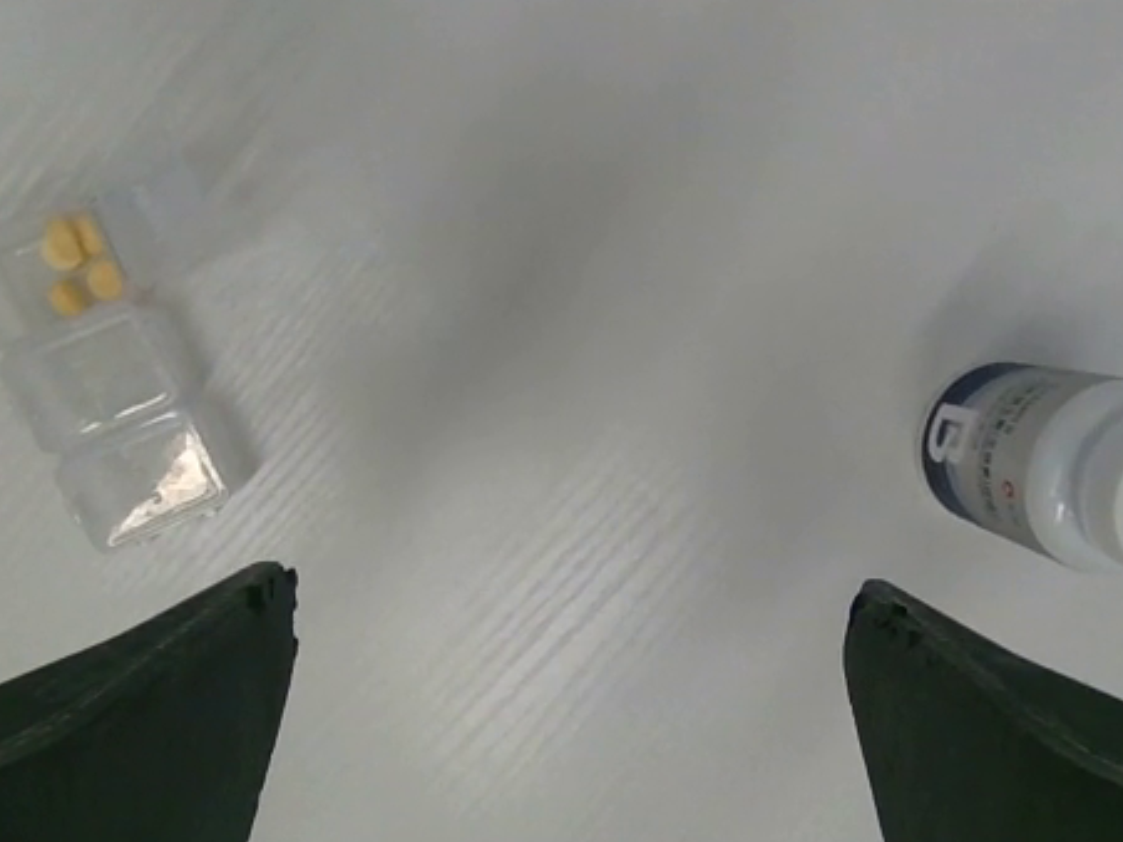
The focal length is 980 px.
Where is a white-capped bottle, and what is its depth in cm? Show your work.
Location: (1086, 465)
Edges: (1075, 568), (1105, 377)
Size in pixels = sqrt((1105 - 1075)^2 + (568 - 377)^2) = 193 px
Physical size ≈ 4.8 cm
Distance from the camera = focal length * physical size / size in pixels = 980 * 4.8 / 193 = 24.4 cm
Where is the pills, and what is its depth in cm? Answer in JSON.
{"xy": [95, 274], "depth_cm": 25.5}
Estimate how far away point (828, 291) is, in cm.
28.6
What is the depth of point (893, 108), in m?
0.278
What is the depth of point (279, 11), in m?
0.252
